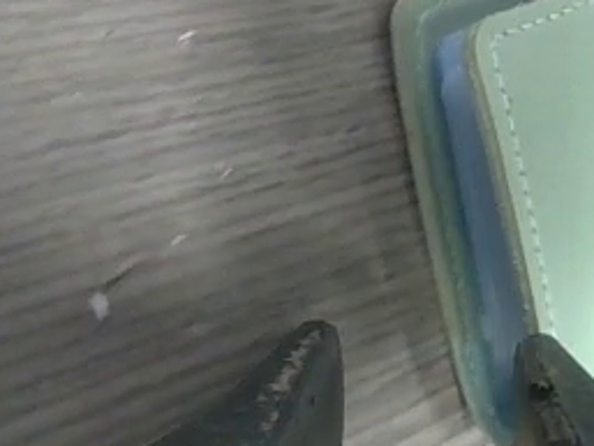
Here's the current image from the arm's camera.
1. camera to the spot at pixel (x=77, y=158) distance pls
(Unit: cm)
12.9 centimetres
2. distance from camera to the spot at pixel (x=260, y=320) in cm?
14.6 centimetres
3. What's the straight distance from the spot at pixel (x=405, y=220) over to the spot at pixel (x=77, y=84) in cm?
5.7 centimetres
